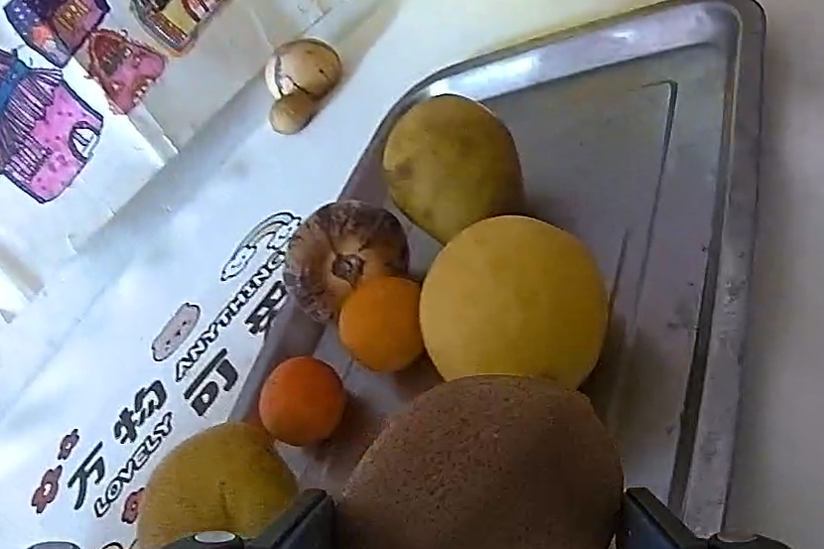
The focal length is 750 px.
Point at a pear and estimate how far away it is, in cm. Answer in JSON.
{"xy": [452, 164], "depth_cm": 26.0}
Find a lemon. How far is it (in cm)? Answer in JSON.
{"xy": [513, 301], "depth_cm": 19.7}
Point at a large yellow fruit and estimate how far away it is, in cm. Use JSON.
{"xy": [215, 485], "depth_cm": 22.0}
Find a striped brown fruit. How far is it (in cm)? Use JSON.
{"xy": [343, 253], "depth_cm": 27.5}
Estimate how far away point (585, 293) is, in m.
0.202
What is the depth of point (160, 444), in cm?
33.5
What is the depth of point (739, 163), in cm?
22.2
